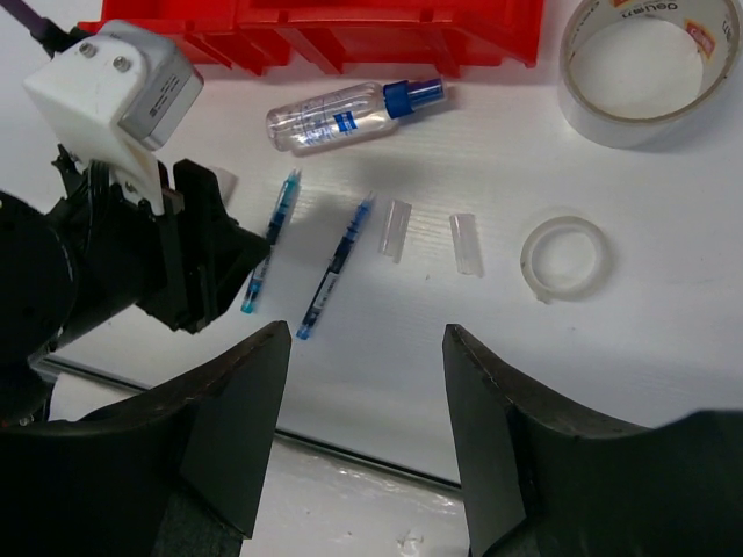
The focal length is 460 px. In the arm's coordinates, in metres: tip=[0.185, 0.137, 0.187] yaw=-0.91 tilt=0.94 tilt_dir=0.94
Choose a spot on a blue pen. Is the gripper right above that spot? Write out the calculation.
Blue pen: pixel (352, 234)
Going straight down, the gripper lands at: (466, 307)
Gap right in the picture ≈ -0.082 m
Gap up in the picture ≈ 0.052 m
Picture right, in the arm's axes = (cos(yaw), sin(yaw)) = (cos(-0.91), sin(-0.91)) = (0.614, -0.790)
Picture up, in the arm's axes = (-sin(yaw), cos(yaw)) = (0.790, 0.614)
Move = gap right · picture right + gap up · picture up = -0.082 · (0.614, -0.790) + 0.052 · (0.790, 0.614) = (-0.009, 0.097) m
Goal = tip + move = (0.185, 0.137) + (-0.009, 0.097) = (0.176, 0.234) m
Distance to move = √((-0.009)² + 0.097²) = 0.097 m
Lined up (within 0.02 m)? 0.097 ≥ 0.02, so no
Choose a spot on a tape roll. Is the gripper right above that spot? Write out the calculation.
Tape roll: pixel (711, 22)
Going straight down, the gripper lands at: (466, 307)
Gap right in the picture ≈ 0.138 m
Gap up in the picture ≈ 0.159 m
Picture right, in the arm's axes = (cos(yaw), sin(yaw)) = (cos(-0.91), sin(-0.91)) = (0.614, -0.790)
Picture up, in the arm's axes = (-sin(yaw), cos(yaw)) = (0.790, 0.614)
Move = gap right · picture right + gap up · picture up = 0.138 · (0.614, -0.790) + 0.159 · (0.790, 0.614) = (0.210, -0.011) m
Goal = tip + move = (0.185, 0.137) + (0.210, -0.011) = (0.395, 0.126) m
Distance to move = √(0.210² + (-0.011)²) = 0.210 m
Lined up (within 0.02 m)? 0.210 ≥ 0.02, so no
